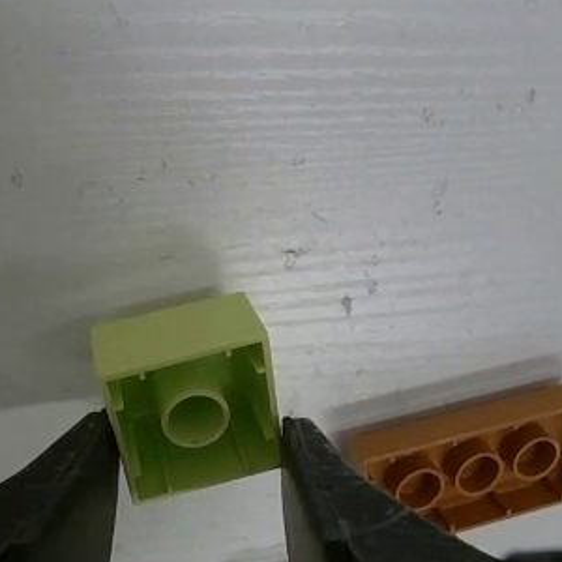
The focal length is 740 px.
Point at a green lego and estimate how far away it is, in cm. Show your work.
Location: (180, 369)
Opposite edges: (170, 307), (212, 484)
Span in pixels = √((212 − 170)² + (484 − 307)²) = 182 px
Physical span ≈ 3.6 cm
Depth = focal length × physical span ÷ span in pixels = 740 × 3.6 ÷ 182 = 14.6 cm
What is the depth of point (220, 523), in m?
0.184
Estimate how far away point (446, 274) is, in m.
0.167
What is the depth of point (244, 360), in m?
0.142
